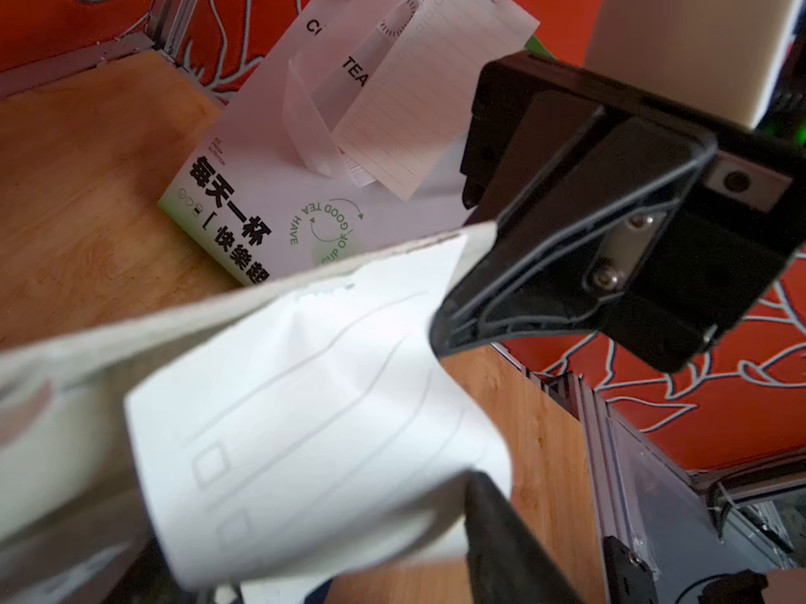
The lined receipt at (407, 116) is the target. How far do I shift sideways and vertically to align? Right 4.4 centimeters / up 2.9 centimeters
How far must you still advance to be level with the lined receipt at (407, 116)? 24.1 centimeters
